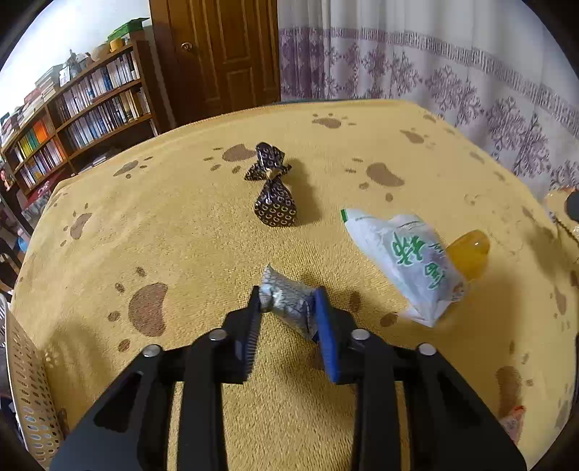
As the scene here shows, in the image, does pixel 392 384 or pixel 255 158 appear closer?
pixel 392 384

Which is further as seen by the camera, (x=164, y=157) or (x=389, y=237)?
(x=164, y=157)

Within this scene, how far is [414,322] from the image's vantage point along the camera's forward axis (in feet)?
0.393

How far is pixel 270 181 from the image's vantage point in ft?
0.554

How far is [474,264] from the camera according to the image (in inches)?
4.41

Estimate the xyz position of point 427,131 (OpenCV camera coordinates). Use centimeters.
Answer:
(23.8, -17.9, 29.2)

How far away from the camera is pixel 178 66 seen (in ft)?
3.295

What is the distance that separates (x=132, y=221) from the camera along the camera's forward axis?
18.3 cm

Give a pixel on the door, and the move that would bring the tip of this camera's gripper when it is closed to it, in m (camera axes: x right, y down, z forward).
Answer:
(220, 50), offset (-0.432, -1.244, 0.884)

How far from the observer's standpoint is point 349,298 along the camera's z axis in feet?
0.442

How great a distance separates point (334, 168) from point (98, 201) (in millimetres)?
290

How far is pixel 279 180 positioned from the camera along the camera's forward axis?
171 millimetres

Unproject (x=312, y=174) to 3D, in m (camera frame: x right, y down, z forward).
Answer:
(0.024, -0.062, 0.215)

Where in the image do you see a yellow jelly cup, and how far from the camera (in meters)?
(470, 249), 0.112 meters

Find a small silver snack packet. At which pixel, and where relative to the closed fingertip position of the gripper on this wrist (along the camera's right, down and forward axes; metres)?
(285, 304), offset (-0.001, 0.000, -0.018)

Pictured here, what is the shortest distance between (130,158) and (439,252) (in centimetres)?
39.5

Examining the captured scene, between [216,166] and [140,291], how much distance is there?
0.506 feet

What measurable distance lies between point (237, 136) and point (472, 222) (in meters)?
0.305

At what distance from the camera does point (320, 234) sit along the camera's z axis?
167mm

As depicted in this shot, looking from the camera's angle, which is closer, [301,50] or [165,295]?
[165,295]
